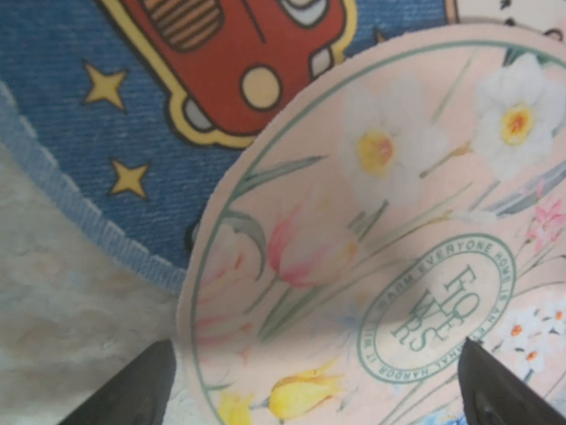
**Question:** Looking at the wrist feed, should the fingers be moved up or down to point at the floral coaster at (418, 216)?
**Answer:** up

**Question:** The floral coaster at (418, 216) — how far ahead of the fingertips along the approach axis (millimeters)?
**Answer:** ~21mm

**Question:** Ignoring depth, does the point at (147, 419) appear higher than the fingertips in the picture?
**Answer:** no

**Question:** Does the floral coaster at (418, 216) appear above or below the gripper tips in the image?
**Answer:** above

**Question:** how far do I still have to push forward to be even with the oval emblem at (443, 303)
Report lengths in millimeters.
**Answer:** ~19mm

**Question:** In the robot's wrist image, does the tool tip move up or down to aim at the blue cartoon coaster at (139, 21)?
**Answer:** up

